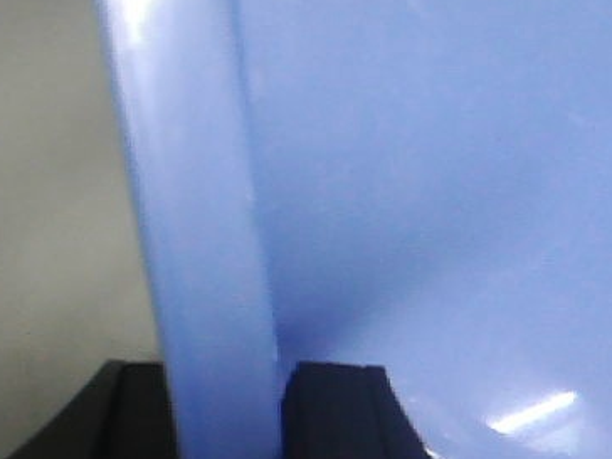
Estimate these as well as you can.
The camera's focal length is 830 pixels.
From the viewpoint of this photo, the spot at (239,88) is 4.5 inches away.
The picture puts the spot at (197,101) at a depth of 3.3 inches.
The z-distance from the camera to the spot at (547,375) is 6.3 inches.
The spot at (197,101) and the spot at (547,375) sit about 4.1 inches from each other.
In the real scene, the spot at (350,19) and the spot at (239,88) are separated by 0.8 inches, point to point.
